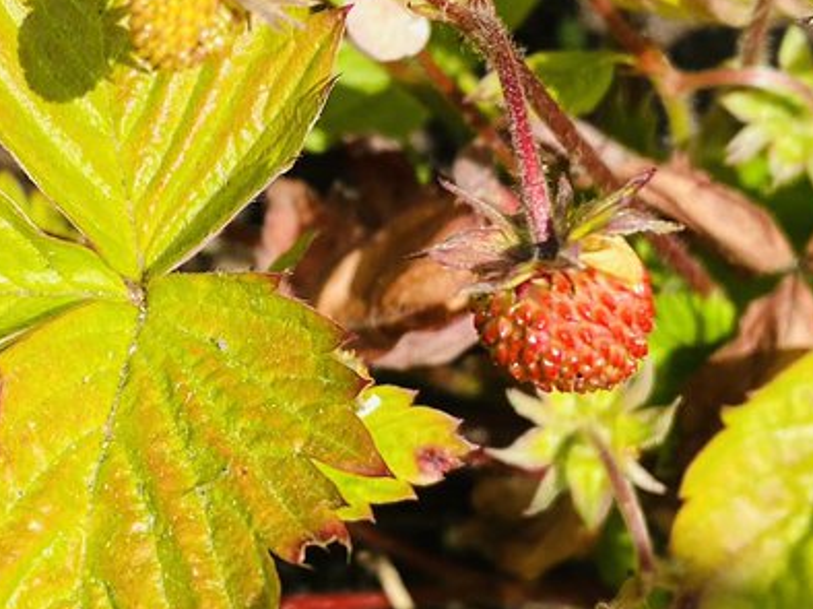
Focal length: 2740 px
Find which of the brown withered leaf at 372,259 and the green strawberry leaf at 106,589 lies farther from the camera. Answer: the brown withered leaf
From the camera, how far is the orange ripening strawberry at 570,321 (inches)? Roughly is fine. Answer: approx. 7 inches
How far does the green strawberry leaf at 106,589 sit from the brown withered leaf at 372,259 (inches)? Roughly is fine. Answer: approx. 2 inches
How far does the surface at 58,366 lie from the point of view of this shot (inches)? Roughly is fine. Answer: approx. 7 inches
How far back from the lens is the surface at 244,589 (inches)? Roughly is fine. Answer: approx. 7 inches
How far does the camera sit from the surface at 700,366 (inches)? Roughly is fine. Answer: approx. 9 inches
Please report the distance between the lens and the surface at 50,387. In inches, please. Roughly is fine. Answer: approx. 7 inches
